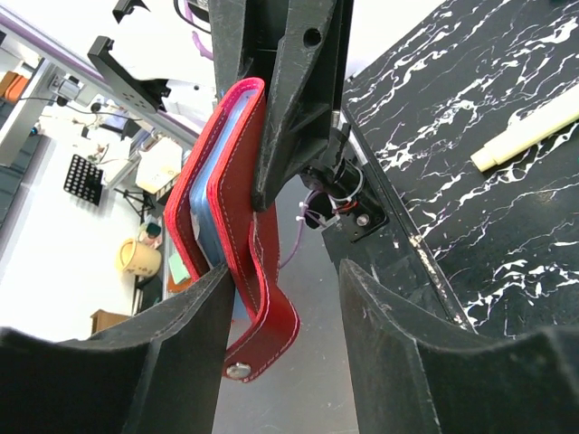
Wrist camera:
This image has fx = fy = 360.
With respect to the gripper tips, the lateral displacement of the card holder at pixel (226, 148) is 0.8 inches to the left.
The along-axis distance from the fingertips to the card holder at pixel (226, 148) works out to 0.6 inches.
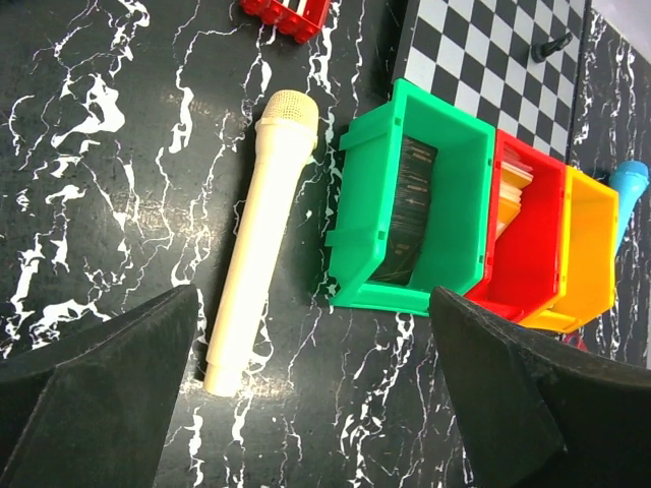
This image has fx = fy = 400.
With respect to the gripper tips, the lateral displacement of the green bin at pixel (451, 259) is 4.9 inches to the right.
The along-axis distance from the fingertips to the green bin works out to 5.7 inches.
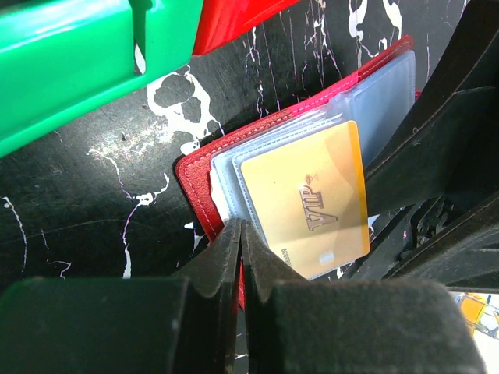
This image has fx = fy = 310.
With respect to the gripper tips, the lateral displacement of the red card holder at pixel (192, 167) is 0.8 inches to the left.
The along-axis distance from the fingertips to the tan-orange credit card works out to 0.4 inches.
